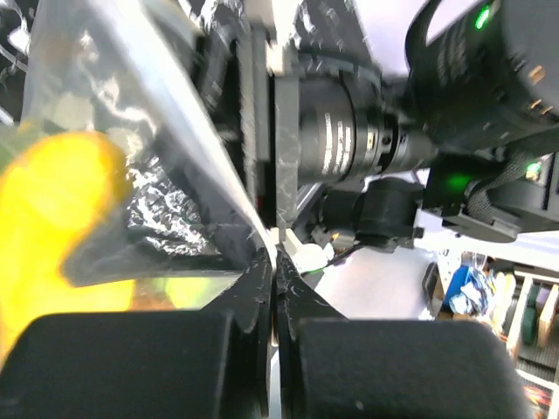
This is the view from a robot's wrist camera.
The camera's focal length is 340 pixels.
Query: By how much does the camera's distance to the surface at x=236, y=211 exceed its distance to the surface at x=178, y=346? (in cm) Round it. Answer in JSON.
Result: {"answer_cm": 11}
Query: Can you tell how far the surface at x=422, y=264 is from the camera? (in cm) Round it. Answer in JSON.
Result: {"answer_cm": 78}
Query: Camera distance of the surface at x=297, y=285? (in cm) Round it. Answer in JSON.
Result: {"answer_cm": 10}
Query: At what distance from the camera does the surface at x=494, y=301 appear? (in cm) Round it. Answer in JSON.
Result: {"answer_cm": 309}
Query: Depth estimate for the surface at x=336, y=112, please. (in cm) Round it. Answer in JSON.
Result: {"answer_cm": 16}
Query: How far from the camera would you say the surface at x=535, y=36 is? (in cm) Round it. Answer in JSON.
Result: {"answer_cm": 11}
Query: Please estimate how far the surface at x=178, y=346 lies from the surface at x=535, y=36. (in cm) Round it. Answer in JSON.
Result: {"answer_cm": 14}
